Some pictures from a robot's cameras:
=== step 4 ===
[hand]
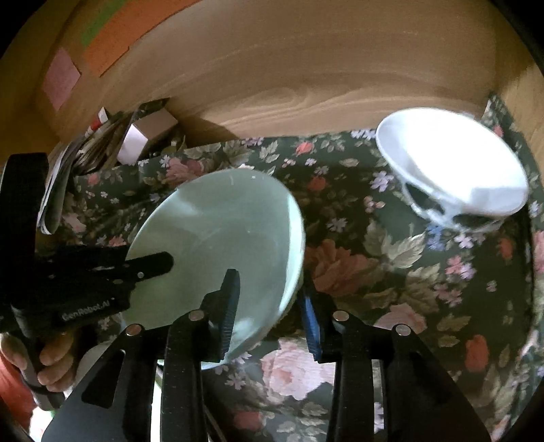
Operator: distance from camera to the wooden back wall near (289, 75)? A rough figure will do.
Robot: 184 mm.
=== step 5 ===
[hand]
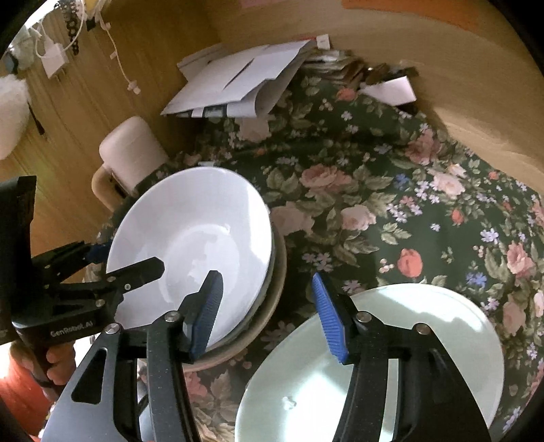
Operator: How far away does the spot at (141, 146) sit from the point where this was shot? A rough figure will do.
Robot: 225 mm.
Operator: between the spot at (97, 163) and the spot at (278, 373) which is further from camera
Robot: The spot at (97, 163).
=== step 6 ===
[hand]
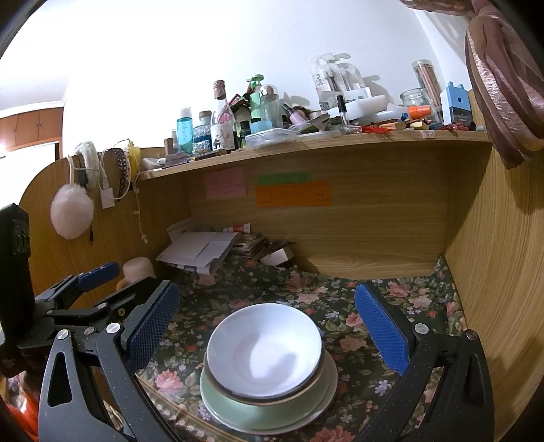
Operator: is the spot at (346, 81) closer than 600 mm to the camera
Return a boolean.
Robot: True
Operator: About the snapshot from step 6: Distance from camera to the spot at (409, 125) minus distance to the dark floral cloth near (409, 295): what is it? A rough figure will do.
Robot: -172 mm.
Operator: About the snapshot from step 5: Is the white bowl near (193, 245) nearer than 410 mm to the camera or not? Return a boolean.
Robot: True
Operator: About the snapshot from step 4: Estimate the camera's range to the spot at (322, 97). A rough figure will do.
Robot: 198 mm.
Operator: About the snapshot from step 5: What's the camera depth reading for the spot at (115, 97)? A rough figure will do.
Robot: 213 mm.
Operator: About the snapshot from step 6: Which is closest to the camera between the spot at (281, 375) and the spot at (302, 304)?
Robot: The spot at (281, 375).
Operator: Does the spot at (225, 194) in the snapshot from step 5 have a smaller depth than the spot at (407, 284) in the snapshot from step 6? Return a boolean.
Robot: True
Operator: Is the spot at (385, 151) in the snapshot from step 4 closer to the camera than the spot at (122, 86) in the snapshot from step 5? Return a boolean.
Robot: True
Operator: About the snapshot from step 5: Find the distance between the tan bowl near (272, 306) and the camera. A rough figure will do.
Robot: 117 mm.
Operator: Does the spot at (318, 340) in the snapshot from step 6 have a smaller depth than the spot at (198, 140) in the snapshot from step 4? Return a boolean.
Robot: True
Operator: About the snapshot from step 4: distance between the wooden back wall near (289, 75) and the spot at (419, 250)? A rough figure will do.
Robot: 208 mm.
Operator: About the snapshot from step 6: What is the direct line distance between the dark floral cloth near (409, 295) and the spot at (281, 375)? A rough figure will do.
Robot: 371 mm.
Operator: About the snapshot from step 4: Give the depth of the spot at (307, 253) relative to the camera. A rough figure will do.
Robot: 152 mm.
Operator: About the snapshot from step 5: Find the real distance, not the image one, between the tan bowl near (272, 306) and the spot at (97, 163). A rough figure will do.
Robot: 322 mm.
